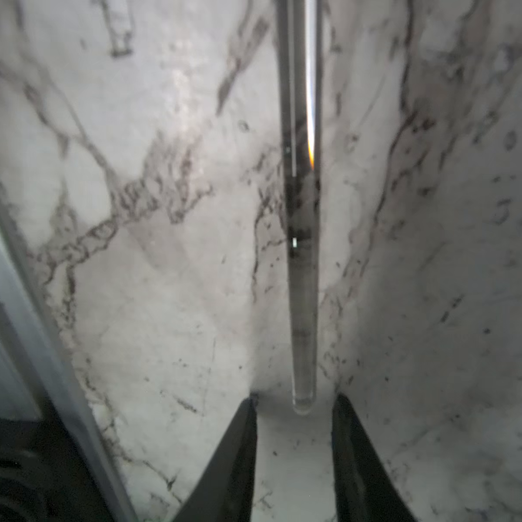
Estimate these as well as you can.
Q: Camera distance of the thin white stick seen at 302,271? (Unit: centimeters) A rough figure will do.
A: 7 centimetres.
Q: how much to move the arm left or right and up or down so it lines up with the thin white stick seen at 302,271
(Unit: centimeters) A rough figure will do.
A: Right: 0 centimetres, up: 5 centimetres.
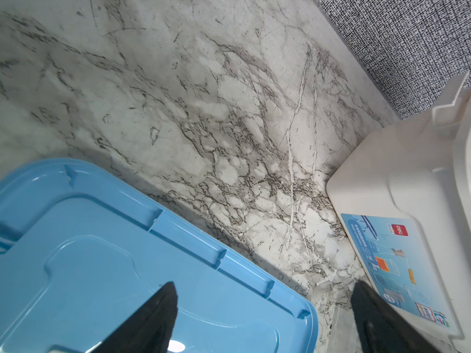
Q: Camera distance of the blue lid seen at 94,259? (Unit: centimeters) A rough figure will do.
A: 16 centimetres.
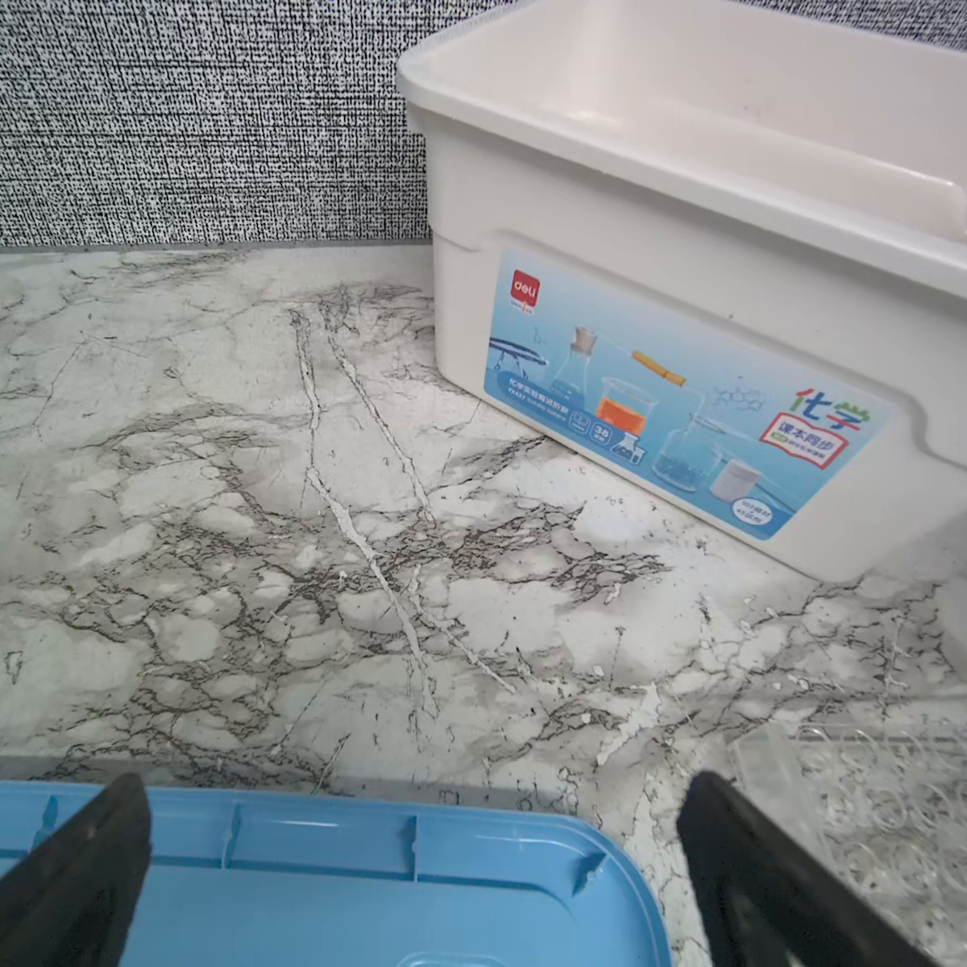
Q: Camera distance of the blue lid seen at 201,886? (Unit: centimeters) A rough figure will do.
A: 21 centimetres.
